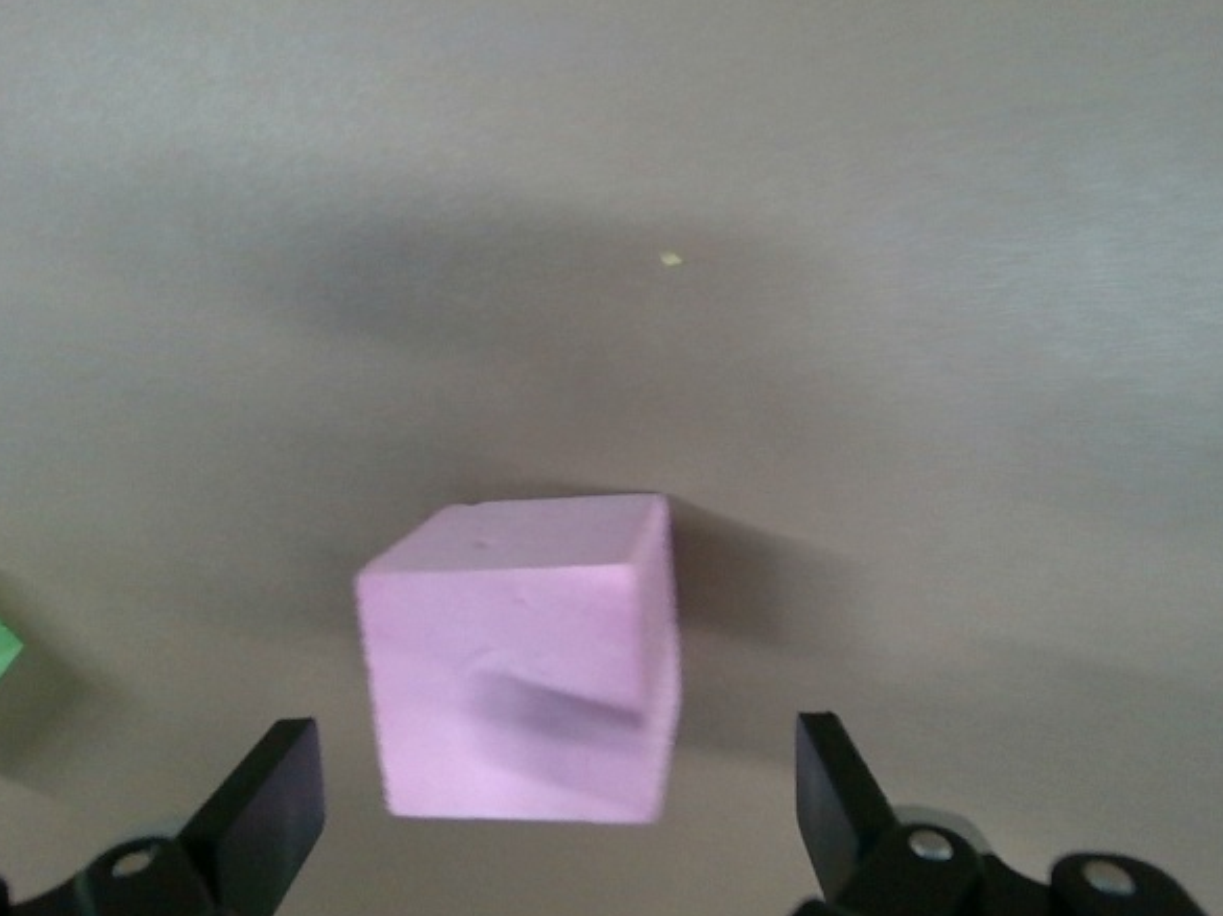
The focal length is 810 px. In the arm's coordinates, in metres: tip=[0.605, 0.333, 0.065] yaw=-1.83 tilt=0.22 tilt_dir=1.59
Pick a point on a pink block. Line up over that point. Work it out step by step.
Pink block: pixel (517, 620)
Spot straight below the gripper: (569, 705)
Gap right in the picture ≈ -0.011 m
Gap up in the picture ≈ 0.019 m
Picture right, in the arm's axes = (cos(yaw), sin(yaw)) = (cos(-1.83), sin(-1.83)) = (-0.256, -0.967)
Picture up, in the arm's axes = (-sin(yaw), cos(yaw)) = (0.967, -0.256)
Move = gap right · picture right + gap up · picture up = -0.011 · (-0.256, -0.967) + 0.019 · (0.967, -0.256) = (0.021, 0.006) m
Target = tip + move = (0.605, 0.333) + (0.021, 0.006) = (0.626, 0.339) m
Length of the move = √(0.021² + 0.006²) = 0.022 m
Lined up before moving (within 0.02 m)? 0.022 ≥ 0.02, so no
